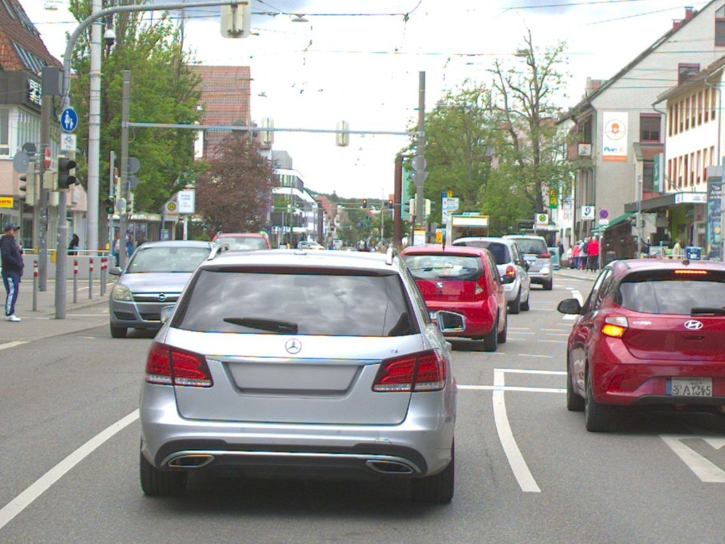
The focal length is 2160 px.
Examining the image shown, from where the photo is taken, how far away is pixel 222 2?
37835mm

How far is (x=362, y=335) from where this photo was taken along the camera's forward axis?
11.5 metres

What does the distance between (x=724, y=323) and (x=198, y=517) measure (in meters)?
6.86

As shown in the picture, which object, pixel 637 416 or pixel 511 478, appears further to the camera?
pixel 637 416

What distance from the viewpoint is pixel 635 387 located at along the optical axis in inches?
692

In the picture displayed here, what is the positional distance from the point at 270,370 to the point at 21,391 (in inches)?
389

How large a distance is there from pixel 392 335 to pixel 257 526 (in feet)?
4.14

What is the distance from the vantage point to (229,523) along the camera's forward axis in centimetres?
1162

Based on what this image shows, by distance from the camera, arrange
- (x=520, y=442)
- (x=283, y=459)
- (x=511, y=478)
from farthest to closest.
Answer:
(x=520, y=442)
(x=511, y=478)
(x=283, y=459)

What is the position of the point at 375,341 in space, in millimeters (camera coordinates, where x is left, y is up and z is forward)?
(-67, -370, 11517)

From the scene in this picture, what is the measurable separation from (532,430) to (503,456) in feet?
7.93

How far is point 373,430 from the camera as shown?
11.4m

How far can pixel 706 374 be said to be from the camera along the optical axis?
17503 millimetres

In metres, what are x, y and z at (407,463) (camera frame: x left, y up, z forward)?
(-0.24, -0.99, 11.27)

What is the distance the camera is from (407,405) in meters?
11.4

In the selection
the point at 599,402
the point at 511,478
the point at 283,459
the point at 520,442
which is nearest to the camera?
the point at 283,459

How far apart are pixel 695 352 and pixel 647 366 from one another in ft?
1.32

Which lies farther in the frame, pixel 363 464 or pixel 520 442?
pixel 520 442

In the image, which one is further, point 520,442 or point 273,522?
point 520,442

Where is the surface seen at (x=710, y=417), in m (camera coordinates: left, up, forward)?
(-2.85, -1.19, 17.65)

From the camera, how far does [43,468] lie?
47.0ft

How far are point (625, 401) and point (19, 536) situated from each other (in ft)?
25.1

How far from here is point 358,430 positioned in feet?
37.4
